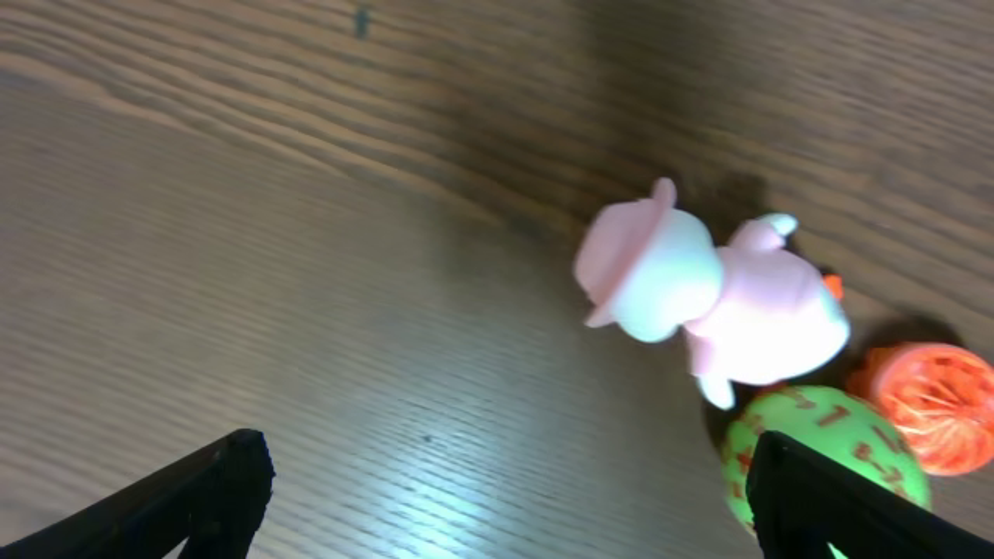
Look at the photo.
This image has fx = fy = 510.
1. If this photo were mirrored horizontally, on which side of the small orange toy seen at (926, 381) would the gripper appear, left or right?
right
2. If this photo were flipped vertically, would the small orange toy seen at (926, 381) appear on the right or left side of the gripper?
right
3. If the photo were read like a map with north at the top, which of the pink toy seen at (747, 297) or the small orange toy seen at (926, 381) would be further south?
the small orange toy
